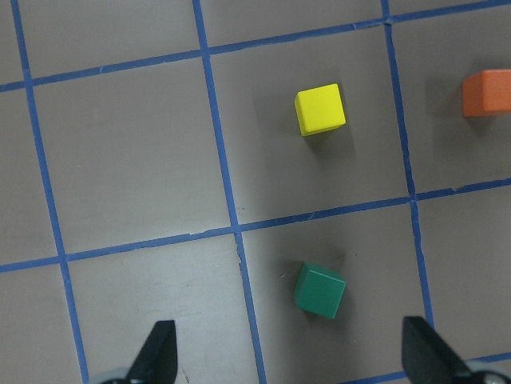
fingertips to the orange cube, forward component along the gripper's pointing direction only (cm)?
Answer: 30.1
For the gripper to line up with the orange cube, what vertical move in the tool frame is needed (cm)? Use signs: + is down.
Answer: -15.1
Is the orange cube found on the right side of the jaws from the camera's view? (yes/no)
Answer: Yes
